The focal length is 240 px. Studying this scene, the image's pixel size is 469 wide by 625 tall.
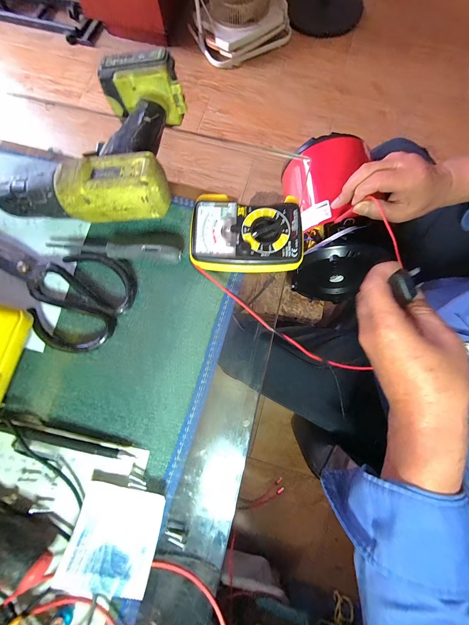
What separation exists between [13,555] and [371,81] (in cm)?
182.9

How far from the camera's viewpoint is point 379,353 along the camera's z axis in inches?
8.73

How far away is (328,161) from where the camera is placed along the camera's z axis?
17.39 inches

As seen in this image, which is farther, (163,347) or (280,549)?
(280,549)

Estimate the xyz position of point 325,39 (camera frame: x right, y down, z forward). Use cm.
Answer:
(47.6, -143.9, 113.9)

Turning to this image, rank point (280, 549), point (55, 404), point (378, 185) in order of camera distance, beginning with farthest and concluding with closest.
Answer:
1. point (280, 549)
2. point (378, 185)
3. point (55, 404)

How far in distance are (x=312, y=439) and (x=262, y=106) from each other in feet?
4.546

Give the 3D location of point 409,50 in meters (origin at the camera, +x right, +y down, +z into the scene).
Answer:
(0.914, -1.375, 1.127)

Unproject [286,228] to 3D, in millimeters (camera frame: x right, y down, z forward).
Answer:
(53, -87, 234)

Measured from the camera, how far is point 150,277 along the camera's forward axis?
0.872 ft

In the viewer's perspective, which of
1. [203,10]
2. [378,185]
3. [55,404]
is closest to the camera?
[55,404]

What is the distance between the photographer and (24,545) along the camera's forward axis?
0.668ft

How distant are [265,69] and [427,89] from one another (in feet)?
2.706

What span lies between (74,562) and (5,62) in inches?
81.63

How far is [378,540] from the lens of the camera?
20.6 cm

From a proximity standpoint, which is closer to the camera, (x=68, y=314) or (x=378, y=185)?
(x=68, y=314)

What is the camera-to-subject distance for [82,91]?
116.2 cm

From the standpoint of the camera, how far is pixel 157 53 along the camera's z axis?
25.4 centimetres

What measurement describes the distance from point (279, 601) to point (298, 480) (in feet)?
1.045

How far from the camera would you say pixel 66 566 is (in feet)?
0.650

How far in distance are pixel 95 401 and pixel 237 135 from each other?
1217 millimetres

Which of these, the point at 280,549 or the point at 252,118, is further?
the point at 252,118

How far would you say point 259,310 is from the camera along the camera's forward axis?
1.838ft
